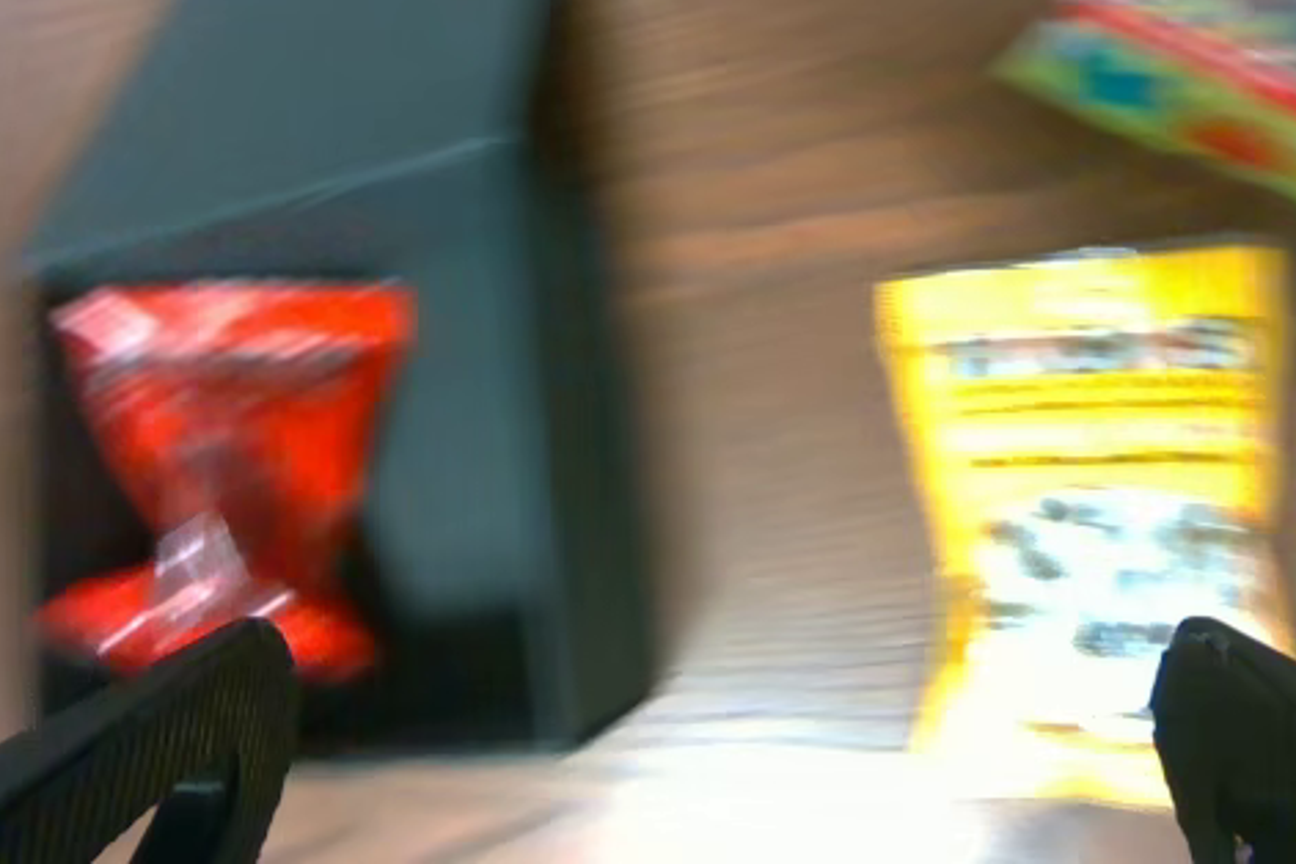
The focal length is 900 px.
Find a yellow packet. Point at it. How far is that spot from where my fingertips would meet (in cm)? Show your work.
Where the fingertips would meet: pixel (716, 693), depth ≈ 9.5 cm
Yellow packet: pixel (1085, 364), depth ≈ 27.3 cm
Ahead = object depth - fingertip depth = 27.3 - 9.5 = 17.8 cm
Right of the fingertips ≈ 11.3 cm
Down from the fingertips ≈ -3.5 cm
Straight-line distance = sqrt(ahead^2 + right^2 + down^2) = sqrt(17.8^2 + 11.3^2 + (-3.5)^2) = 21.4 cm
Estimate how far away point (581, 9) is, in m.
0.361
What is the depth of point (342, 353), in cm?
34.7
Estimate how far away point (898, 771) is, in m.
0.295
